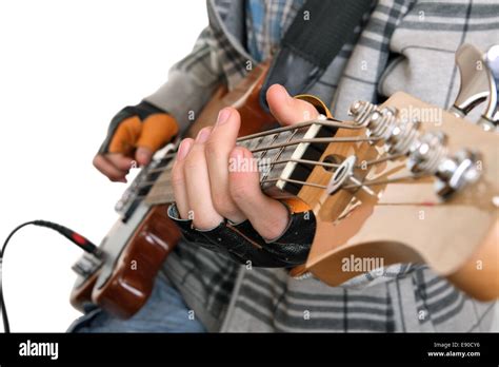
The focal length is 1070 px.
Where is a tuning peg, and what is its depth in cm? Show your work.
Position in the image: (471, 80)
Edges: (466, 114), (472, 45)
Apparent size = √((472 - 466)² + (114 - 45)²) = 69 px
Physical size ≈ 4.7 cm
Depth = focal length × physical size / apparent size = 1070 × 4.7 / 69 = 72.9 cm
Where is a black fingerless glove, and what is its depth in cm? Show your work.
Position in the image: (253, 242)
Edges: (182, 233), (311, 245)
Apparent size = √((311 - 182)² + (245 - 233)²) = 130 px
Physical size ≈ 10.7 cm
Depth = focal length × physical size / apparent size = 1070 × 10.7 / 130 = 88.1 cm
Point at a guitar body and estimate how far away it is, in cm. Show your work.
Position in the image: (153, 223)
Edges: (83, 309), (266, 62)
Apparent size = √((266 - 83)² + (309 - 62)²) = 307 px
Physical size ≈ 34.6 cm
Depth = focal length × physical size / apparent size = 1070 × 34.6 / 307 = 120.6 cm
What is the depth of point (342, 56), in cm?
103.1
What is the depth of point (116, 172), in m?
1.312
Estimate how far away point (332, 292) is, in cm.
102.0
